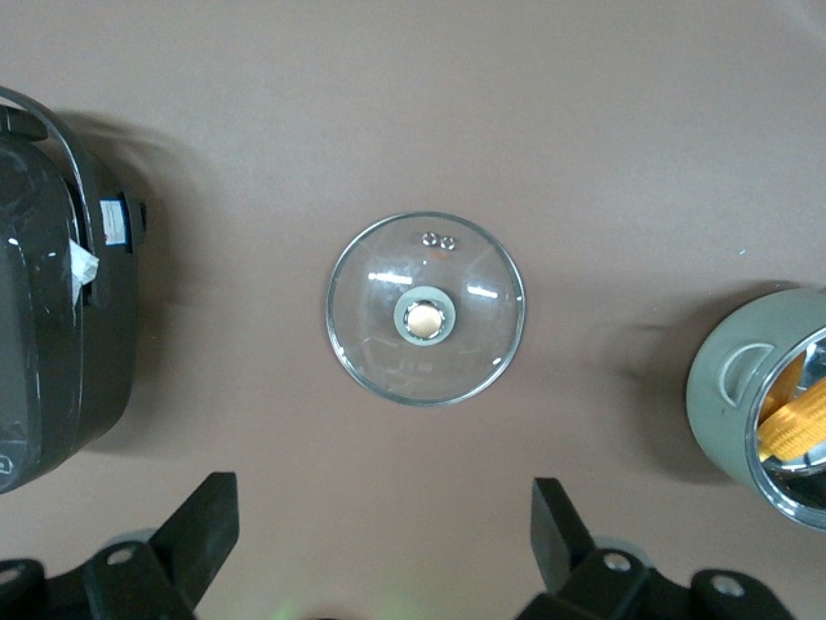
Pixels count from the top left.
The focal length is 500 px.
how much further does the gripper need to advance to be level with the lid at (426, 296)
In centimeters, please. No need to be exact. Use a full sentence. Counting only the direction the gripper points, the lid at (426, 296) is ahead of the jaw tips by 40 cm.
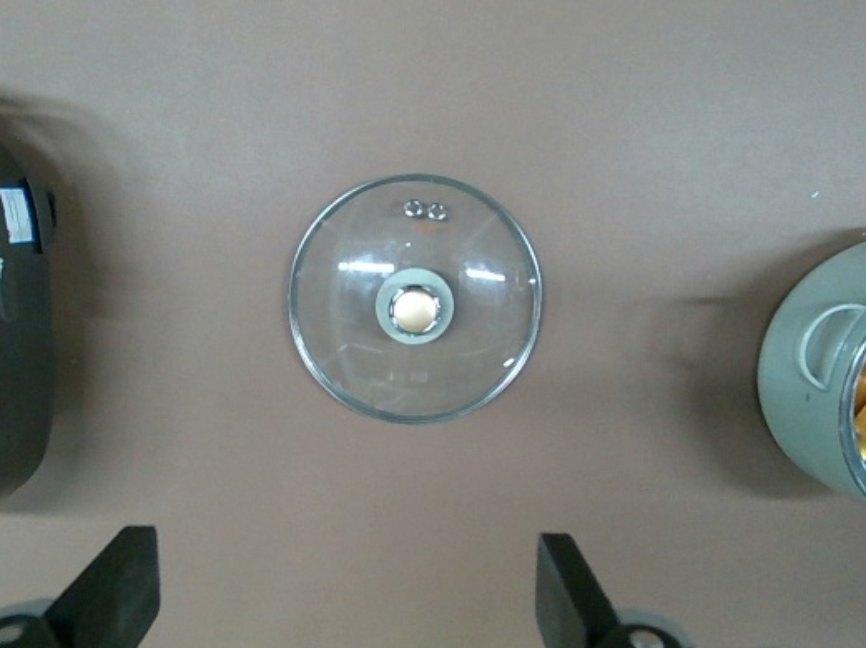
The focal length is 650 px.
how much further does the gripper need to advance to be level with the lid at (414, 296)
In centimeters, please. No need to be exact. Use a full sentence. Counting only the direction the gripper points, the lid at (414, 296) is ahead of the jaw tips by 40 cm.
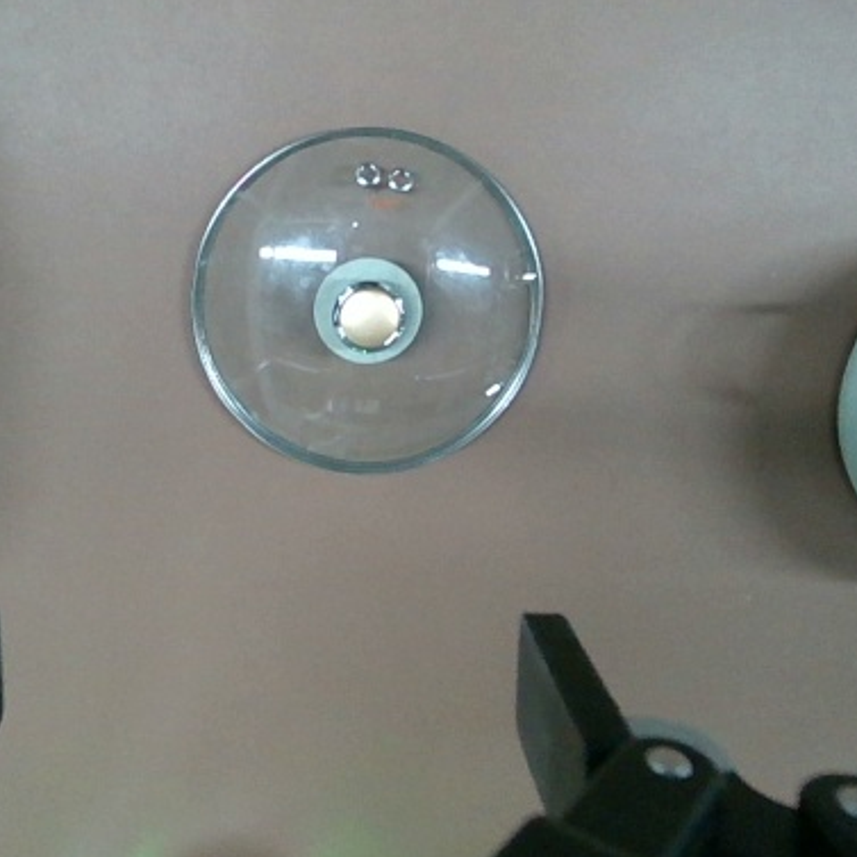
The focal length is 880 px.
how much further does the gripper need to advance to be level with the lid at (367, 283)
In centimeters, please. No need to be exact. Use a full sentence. Counting only the direction the gripper points, the lid at (367, 283) is ahead of the jaw tips by 40 cm.
